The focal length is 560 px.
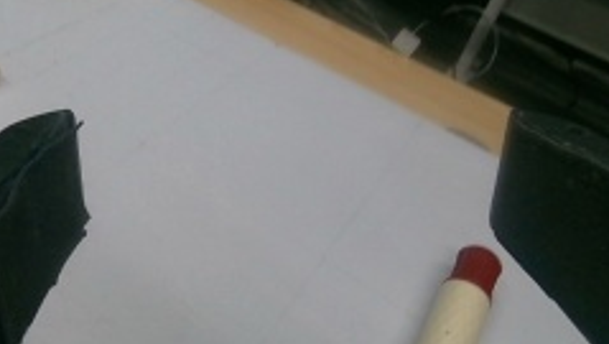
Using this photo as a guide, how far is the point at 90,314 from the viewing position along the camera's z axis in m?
0.237

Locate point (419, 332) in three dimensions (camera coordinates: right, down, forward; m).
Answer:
(0.053, 0.075, 0.275)

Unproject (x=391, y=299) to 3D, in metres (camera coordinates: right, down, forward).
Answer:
(0.041, 0.062, 0.284)

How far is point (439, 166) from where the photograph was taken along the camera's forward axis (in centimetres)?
36.1

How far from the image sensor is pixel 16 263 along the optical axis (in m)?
0.072

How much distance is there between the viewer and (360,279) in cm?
28.8

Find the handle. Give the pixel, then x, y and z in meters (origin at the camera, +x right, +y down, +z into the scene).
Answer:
(444, 342), at (0.058, 0.072, 0.250)

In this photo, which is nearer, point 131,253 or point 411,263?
point 131,253

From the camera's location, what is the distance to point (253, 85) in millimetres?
377

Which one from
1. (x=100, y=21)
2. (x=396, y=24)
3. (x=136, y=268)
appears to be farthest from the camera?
(x=396, y=24)

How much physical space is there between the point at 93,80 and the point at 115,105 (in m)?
0.029

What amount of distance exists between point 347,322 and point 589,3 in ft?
4.985

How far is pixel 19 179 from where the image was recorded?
7.2 cm

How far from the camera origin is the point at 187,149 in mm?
320

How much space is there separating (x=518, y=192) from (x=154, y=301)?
192 mm

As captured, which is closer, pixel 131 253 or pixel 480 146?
pixel 131 253

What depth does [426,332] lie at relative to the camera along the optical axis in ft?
0.847

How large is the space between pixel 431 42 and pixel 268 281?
1.617 m
